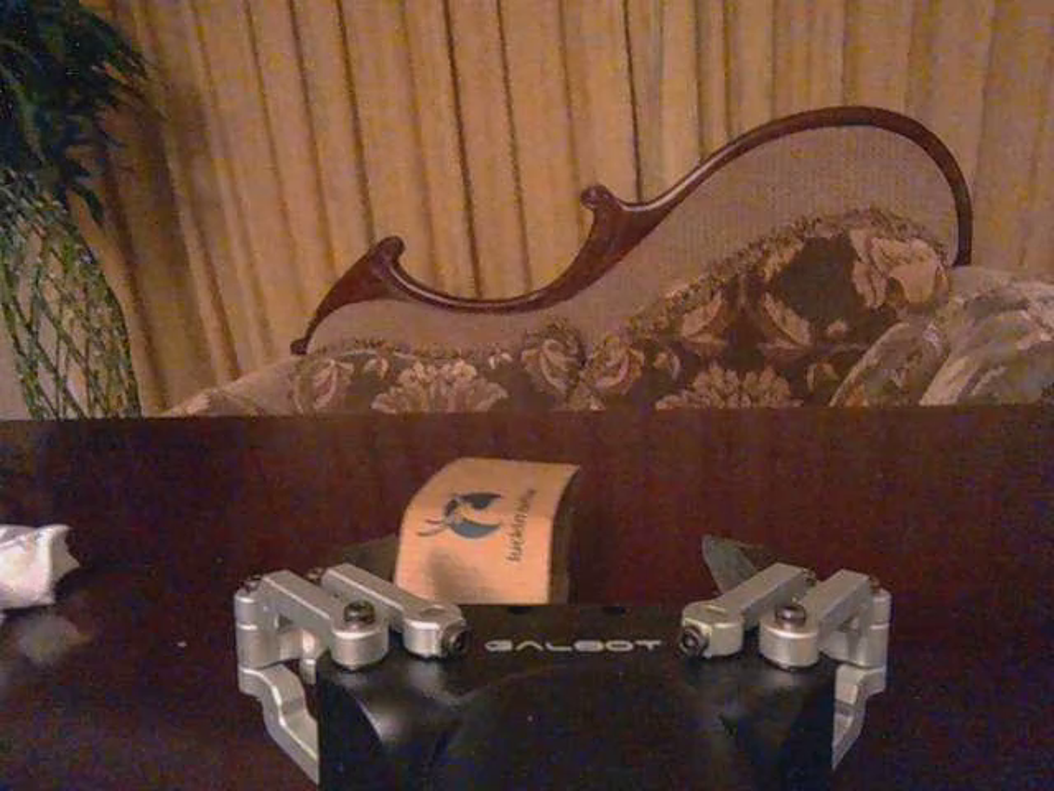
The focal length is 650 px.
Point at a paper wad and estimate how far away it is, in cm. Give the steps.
Location: (30, 566)
Edge pixels: (39, 528), (39, 607)
Apparent size = 607 − 528 = 79 px
Actual size ≈ 3.6 cm
Distance from the camera = focal length × actual size ÷ apparent size = 650 × 3.6 ÷ 79 = 29.6 cm
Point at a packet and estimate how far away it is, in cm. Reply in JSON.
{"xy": [489, 531], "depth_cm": 23.4}
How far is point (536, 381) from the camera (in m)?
1.455
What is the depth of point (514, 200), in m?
2.124
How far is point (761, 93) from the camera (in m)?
1.847
